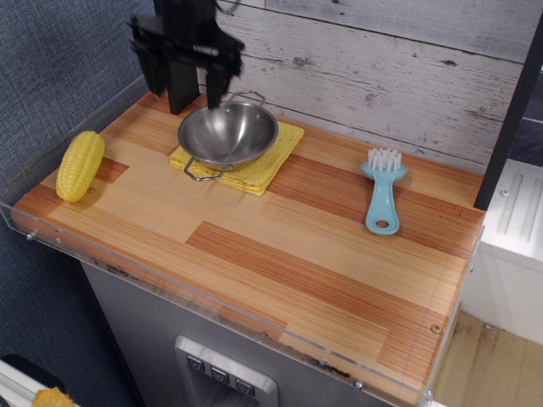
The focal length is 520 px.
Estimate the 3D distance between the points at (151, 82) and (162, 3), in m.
0.081
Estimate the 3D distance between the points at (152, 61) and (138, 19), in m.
0.036
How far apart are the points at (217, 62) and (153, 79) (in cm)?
6.7
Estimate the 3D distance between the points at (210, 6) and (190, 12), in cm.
3.8
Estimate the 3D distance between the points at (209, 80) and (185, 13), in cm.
5.9
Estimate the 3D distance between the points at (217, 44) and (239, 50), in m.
0.019
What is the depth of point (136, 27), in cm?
43.4
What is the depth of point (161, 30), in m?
0.432
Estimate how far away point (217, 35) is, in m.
0.433
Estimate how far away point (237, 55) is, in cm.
43.0
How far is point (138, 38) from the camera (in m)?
0.448
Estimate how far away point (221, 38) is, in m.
0.431
